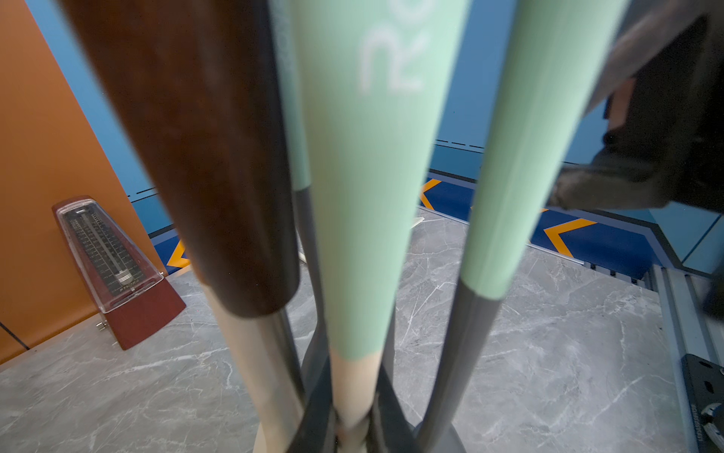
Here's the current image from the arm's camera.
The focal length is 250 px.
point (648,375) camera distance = 324 millimetres
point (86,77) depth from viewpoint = 360 millimetres
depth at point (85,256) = 327 millimetres
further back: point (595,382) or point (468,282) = point (595,382)
